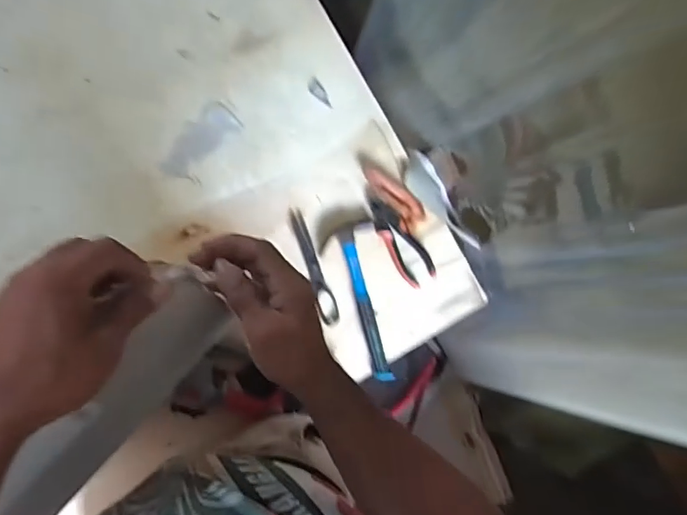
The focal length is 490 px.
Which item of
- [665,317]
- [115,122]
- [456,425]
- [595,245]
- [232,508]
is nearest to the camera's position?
[232,508]

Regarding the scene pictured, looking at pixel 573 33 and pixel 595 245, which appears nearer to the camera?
pixel 573 33

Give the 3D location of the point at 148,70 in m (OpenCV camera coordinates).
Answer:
(-0.336, -0.321, 0.839)

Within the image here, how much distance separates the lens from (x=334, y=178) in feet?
2.82

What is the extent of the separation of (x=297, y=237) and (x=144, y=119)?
0.33 metres

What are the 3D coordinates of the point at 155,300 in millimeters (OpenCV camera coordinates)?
(-128, 29, 326)

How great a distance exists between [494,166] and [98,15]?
716 mm

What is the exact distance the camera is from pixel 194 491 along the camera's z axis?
38.1 cm

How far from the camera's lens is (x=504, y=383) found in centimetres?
102.8

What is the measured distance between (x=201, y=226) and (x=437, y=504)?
575 mm

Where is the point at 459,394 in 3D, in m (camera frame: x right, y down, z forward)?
(0.325, 0.385, 1.371)

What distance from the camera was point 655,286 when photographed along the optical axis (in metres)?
0.65

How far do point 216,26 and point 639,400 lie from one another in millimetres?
900

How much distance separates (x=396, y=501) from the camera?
0.40 metres

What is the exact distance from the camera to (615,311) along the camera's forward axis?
2.409 ft

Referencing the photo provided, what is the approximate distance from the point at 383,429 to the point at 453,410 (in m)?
1.06

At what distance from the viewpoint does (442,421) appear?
142.1cm

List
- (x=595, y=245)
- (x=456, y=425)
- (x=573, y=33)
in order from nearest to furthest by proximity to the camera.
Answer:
(x=573, y=33)
(x=595, y=245)
(x=456, y=425)

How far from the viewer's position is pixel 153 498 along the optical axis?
0.36 metres

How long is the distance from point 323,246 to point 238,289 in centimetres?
46.9

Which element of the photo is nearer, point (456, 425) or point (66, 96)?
point (66, 96)

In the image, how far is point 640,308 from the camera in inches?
26.95

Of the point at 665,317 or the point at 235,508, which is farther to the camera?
the point at 665,317
